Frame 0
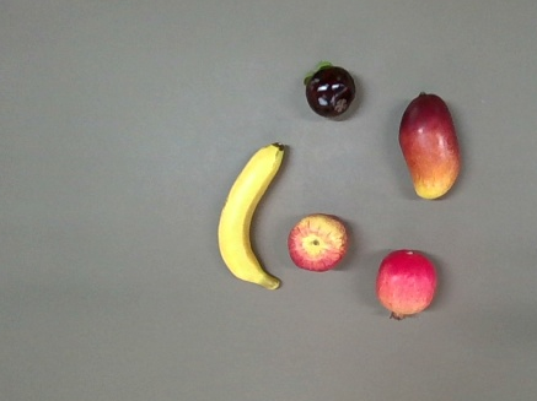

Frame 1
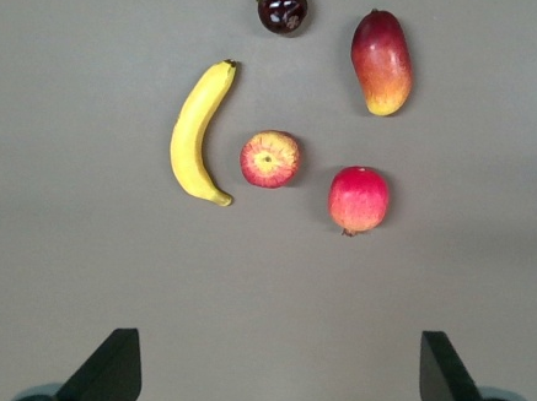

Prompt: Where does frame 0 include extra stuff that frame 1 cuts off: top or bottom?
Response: Top

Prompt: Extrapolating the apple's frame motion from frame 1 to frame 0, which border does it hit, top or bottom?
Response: Bottom

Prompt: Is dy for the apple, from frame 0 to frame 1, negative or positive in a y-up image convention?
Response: Positive

